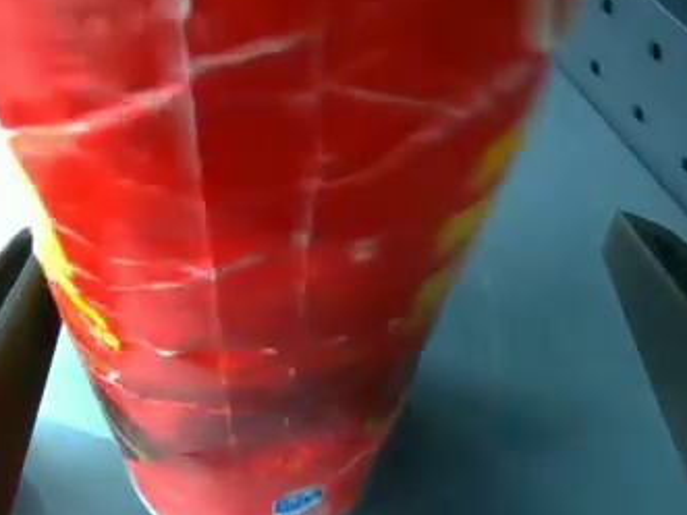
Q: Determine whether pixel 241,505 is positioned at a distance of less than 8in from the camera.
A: yes
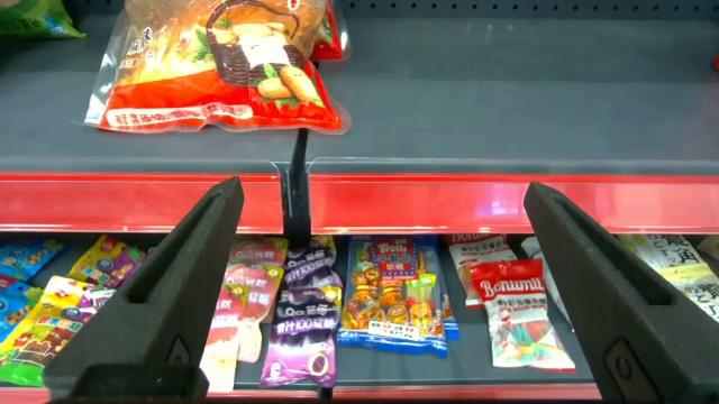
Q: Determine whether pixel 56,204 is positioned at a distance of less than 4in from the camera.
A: no
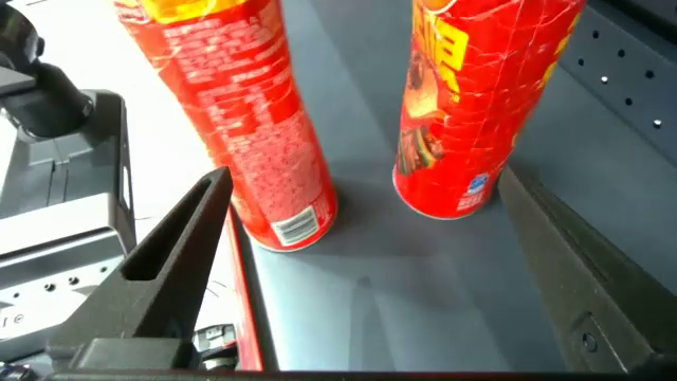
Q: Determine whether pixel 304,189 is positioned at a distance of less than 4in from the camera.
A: no
